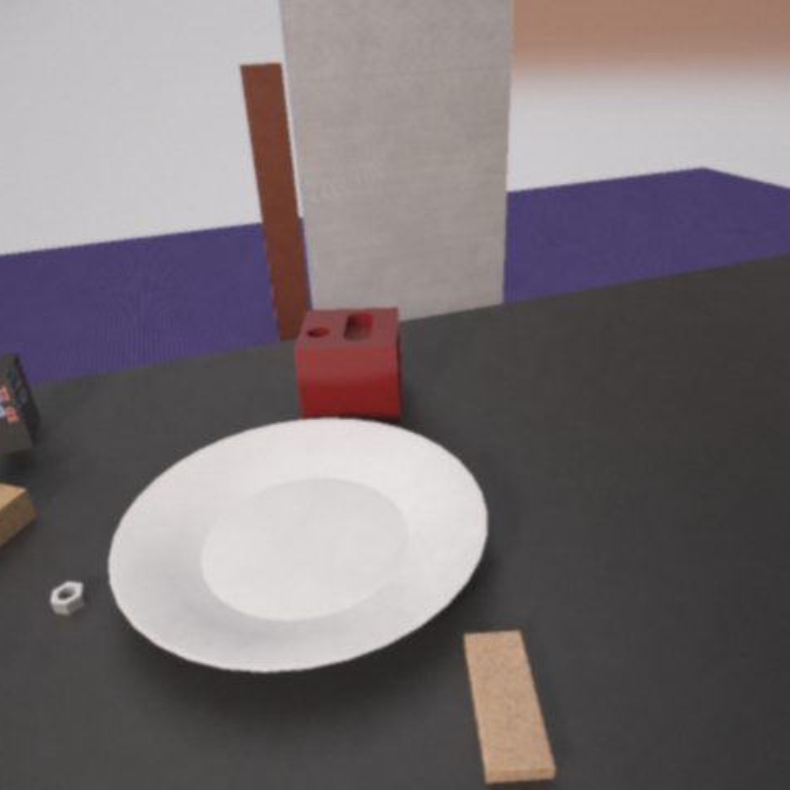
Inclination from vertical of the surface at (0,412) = 0°
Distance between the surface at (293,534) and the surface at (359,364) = 6 in
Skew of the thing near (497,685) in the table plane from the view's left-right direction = 88°
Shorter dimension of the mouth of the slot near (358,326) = 1 in
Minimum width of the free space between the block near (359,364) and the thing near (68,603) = 8 in
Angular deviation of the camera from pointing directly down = 61°
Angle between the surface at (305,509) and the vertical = 90°
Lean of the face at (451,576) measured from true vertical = 64°
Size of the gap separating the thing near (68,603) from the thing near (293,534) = 1 in
